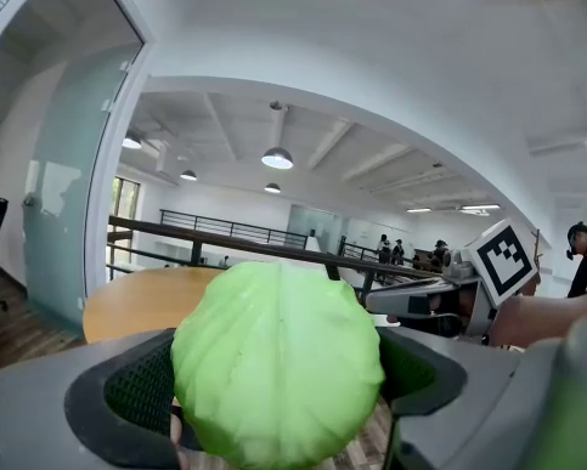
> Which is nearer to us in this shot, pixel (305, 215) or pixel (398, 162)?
Pixel (398, 162).
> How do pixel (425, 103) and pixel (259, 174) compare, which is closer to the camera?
Pixel (425, 103).
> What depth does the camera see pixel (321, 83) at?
About 1.20 metres.
